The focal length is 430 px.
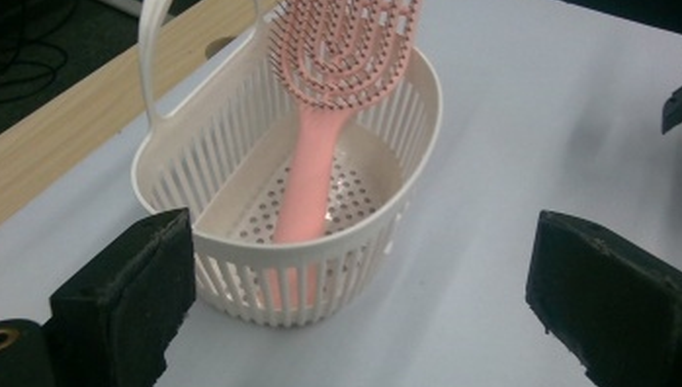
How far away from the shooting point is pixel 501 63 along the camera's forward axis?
39.8 centimetres

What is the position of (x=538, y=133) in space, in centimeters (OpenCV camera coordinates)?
(15.8, -4.7, 34.6)

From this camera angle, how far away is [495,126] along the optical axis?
34.9cm

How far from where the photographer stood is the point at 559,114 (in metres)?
0.361

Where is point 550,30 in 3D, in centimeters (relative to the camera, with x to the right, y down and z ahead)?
(20.8, -16.2, 43.4)

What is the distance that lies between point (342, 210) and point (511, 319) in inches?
4.76

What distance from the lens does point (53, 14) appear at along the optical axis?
4.995 ft

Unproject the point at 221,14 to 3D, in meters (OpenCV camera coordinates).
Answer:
(-0.126, -0.188, 0.447)

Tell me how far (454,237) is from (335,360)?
0.371 feet

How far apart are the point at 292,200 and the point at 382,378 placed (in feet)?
0.350

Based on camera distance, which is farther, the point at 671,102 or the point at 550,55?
the point at 550,55

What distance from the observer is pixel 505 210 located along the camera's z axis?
0.299 m

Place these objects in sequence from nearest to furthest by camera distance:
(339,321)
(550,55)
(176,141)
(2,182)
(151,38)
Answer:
1. (151,38)
2. (176,141)
3. (339,321)
4. (2,182)
5. (550,55)

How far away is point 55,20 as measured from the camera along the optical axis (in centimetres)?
150.2

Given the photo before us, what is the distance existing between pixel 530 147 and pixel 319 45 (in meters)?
0.200

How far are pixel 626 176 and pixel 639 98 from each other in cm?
10.0

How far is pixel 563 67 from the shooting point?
15.72 inches

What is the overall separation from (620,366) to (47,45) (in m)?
1.789

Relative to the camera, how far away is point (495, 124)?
0.350 metres

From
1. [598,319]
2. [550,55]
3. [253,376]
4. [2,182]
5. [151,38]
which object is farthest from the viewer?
[550,55]

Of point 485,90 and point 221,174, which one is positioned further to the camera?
point 485,90

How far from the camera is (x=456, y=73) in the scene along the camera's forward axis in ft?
1.266

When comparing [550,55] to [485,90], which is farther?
[550,55]
